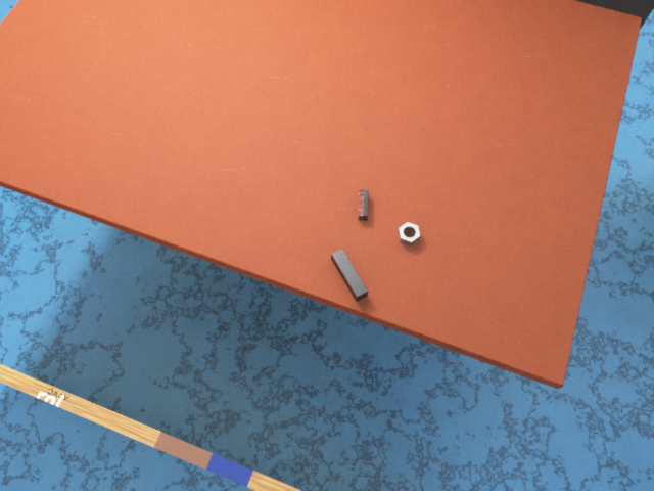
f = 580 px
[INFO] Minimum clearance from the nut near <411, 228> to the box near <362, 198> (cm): 7
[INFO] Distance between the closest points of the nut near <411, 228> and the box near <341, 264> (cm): 11
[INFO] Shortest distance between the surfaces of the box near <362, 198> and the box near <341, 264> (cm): 8
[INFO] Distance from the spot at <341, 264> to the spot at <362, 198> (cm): 15
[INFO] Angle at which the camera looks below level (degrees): 66
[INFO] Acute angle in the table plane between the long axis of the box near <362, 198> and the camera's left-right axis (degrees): 87
